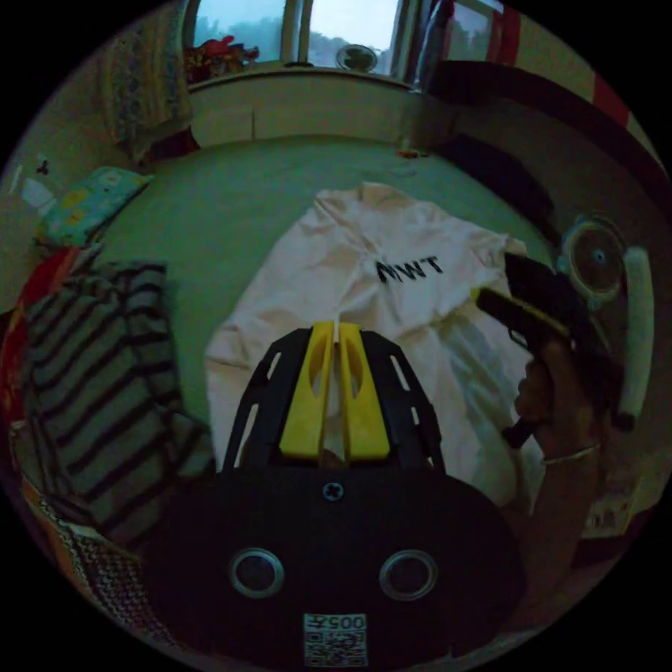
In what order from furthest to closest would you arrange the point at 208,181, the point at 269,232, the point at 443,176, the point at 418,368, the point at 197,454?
the point at 443,176, the point at 208,181, the point at 269,232, the point at 418,368, the point at 197,454

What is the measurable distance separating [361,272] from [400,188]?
0.665 m

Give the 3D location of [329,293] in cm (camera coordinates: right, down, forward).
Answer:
(-1.4, -9.3, 44.2)

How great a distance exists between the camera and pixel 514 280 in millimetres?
454

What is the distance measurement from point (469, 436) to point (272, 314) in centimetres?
45.8

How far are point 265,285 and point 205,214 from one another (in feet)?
1.609

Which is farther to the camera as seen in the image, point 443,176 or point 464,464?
point 443,176

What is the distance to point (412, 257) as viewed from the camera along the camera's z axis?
0.483m

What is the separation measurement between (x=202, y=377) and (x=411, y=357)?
407 millimetres

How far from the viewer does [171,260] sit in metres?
0.474

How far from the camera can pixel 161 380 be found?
10.77 inches

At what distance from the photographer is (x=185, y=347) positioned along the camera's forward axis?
1.181 ft

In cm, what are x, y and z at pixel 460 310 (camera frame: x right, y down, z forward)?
(29.4, -5.9, 43.4)

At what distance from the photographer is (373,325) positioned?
41.4 centimetres

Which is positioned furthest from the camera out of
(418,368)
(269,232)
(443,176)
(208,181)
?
(443,176)

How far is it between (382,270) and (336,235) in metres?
0.154

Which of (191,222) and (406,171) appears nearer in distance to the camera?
(191,222)

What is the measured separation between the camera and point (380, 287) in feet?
1.486

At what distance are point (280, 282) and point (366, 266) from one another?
20.1cm

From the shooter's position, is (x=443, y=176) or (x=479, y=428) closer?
(x=479, y=428)

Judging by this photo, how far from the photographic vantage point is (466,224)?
63.9cm

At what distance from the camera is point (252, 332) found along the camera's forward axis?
37.4 cm

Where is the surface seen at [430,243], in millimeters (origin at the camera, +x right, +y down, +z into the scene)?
(281, -273, 539)
